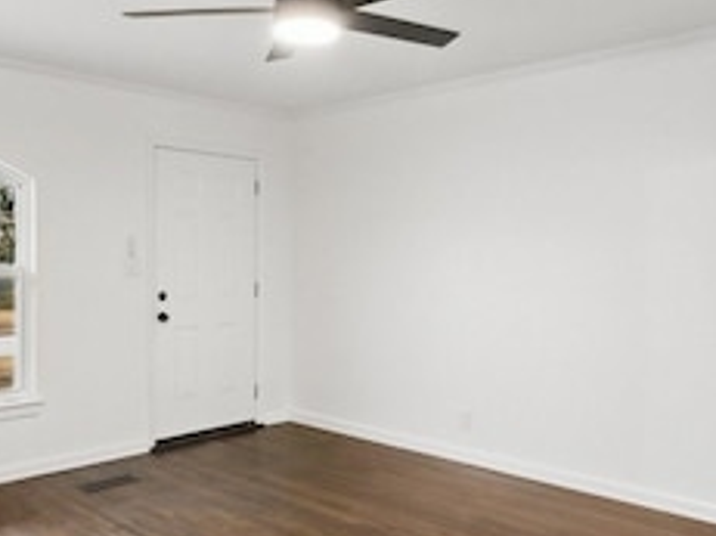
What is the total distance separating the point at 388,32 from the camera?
2.98m

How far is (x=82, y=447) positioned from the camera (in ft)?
16.3

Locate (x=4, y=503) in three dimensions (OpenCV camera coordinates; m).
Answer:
(-1.99, 1.31, 4.22)

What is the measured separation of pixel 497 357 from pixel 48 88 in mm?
3359

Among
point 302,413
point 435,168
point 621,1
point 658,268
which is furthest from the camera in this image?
point 302,413

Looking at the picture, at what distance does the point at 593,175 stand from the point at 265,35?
2.07 m

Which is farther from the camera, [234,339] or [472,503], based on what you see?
[234,339]

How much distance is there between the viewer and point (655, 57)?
4.28m

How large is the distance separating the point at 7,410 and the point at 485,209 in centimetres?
326

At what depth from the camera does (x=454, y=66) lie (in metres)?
4.77

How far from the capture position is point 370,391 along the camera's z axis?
5805 millimetres

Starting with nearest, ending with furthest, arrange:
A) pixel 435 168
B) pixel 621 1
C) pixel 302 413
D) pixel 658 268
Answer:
pixel 621 1 < pixel 658 268 < pixel 435 168 < pixel 302 413

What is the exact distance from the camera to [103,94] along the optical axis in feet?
16.4

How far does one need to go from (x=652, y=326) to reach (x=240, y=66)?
2852 millimetres

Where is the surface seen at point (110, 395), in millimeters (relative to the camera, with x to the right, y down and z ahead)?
(-1696, 850, 5122)

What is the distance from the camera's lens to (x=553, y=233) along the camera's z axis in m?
4.74

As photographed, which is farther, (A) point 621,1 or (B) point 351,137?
(B) point 351,137

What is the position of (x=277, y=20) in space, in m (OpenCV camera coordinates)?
(-0.30, -0.90, 2.72)

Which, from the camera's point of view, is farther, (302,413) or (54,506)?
(302,413)

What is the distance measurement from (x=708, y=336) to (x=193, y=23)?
3.13 metres

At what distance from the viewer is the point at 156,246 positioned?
542 centimetres

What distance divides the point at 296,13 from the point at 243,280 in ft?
11.8

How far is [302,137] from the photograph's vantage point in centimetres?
627
